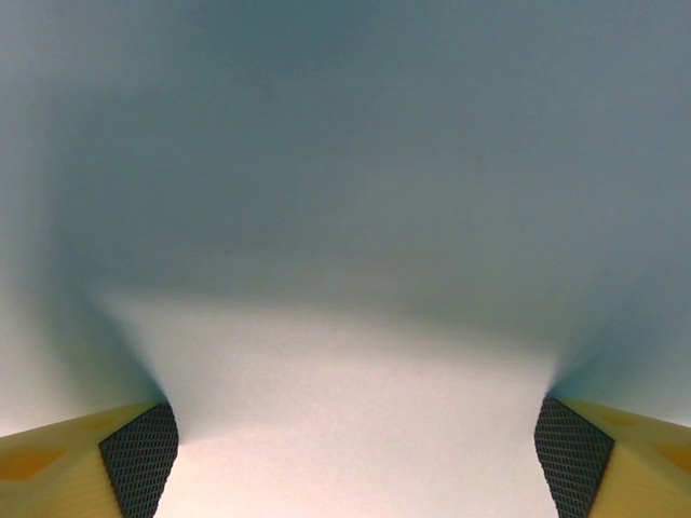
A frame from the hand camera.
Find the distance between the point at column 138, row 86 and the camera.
About 6.2 cm
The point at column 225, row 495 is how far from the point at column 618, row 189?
About 10.8 cm
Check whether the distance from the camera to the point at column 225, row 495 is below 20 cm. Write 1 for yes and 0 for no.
1
